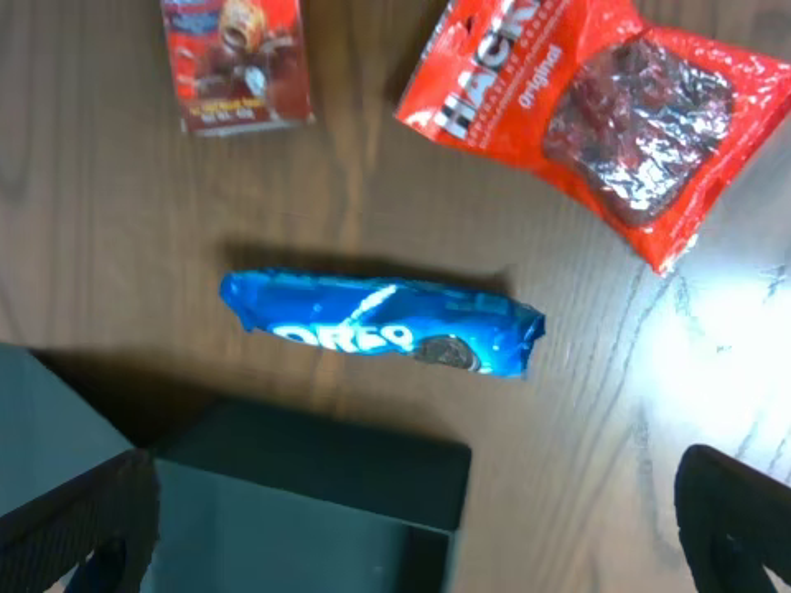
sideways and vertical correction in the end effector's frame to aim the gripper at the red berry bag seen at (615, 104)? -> Right: 9.4 cm and up: 4.9 cm.
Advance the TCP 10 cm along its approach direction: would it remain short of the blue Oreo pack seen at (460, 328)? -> Yes.
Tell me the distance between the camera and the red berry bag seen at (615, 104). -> 24.8 cm.
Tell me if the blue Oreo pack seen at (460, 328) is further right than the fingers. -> Yes.
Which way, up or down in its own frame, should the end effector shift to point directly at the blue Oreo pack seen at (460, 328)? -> Down.
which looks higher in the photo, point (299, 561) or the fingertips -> The fingertips.
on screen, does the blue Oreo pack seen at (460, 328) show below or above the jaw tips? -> Above.
